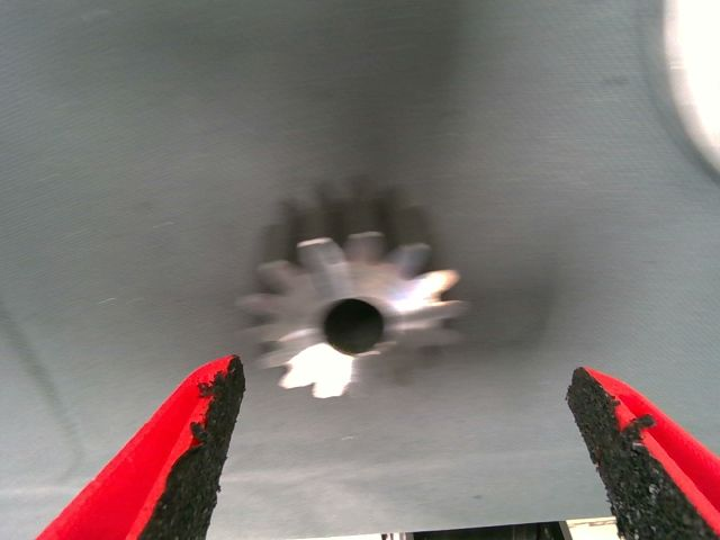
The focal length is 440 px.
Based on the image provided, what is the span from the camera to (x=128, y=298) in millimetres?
106

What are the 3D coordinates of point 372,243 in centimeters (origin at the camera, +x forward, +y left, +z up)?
(7.3, -0.1, 0.5)

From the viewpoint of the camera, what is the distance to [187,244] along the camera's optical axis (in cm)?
9.8

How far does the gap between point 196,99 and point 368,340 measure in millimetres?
56

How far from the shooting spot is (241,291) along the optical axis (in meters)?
0.107

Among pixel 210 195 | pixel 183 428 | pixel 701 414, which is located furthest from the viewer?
pixel 701 414

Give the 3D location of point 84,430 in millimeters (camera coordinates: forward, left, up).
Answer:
(133, 87, -48)

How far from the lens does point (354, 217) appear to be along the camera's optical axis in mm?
97

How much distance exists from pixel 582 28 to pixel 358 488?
0.519ft

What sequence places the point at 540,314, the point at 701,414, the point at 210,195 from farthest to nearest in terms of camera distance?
the point at 701,414
the point at 540,314
the point at 210,195

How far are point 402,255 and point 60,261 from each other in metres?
0.079

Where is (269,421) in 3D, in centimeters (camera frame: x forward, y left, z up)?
(13.8, 3.1, -4.6)

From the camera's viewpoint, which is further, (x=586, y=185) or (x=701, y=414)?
(x=701, y=414)

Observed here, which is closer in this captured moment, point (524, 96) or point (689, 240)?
point (524, 96)

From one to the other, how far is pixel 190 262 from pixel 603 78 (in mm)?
95

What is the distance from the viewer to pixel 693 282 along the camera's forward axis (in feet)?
0.382

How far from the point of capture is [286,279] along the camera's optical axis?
77 mm

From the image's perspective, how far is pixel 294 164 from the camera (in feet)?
0.293

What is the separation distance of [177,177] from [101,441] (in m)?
0.098

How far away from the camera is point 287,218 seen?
96 millimetres

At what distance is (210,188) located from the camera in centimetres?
9.1

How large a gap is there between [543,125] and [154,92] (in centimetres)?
7.5

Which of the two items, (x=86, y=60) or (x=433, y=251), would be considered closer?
(x=86, y=60)
